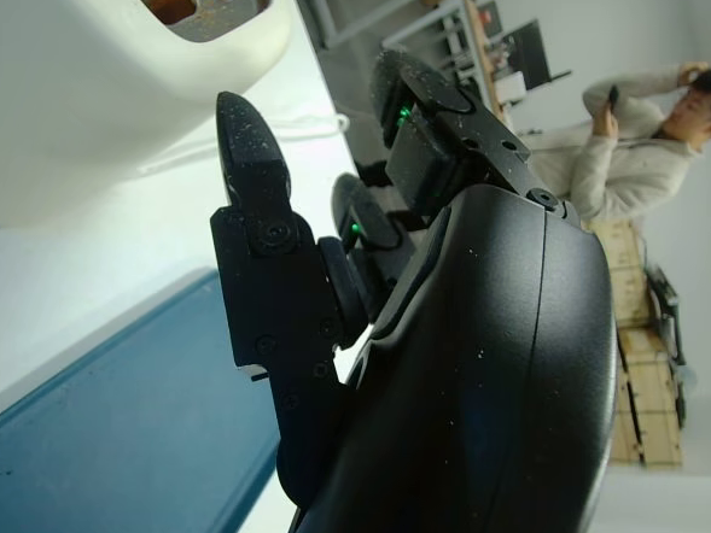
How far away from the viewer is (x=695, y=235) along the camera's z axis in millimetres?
2174

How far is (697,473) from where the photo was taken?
207.6cm

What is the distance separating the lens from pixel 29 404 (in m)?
0.178

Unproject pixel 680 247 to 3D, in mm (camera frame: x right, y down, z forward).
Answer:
(2010, -116, 2221)

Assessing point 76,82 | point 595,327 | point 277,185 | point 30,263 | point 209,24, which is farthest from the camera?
point 30,263

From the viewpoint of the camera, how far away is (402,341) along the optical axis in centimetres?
6.4

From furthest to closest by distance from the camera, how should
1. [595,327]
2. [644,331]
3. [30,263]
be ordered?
[644,331]
[30,263]
[595,327]

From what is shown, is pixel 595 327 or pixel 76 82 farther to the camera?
pixel 76 82

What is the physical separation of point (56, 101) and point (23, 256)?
0.117m

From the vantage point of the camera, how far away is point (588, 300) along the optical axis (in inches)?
2.67

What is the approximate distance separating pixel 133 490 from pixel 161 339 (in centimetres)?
8.9

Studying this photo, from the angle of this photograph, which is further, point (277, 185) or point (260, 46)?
point (260, 46)

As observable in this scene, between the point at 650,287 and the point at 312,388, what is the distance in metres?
2.732

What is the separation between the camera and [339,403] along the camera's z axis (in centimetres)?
6.9

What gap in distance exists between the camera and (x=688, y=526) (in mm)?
1930

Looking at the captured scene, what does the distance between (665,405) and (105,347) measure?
2787mm

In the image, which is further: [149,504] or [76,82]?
[149,504]

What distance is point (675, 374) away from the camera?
6.735 feet

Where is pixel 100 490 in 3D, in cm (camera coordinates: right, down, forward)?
(-14.1, 12.4, 19.6)

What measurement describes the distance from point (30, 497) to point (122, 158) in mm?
170

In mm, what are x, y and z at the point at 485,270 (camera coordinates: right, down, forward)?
(23, 1, 65)

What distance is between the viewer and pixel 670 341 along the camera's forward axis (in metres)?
2.077

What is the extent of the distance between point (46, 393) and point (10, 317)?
0.141ft
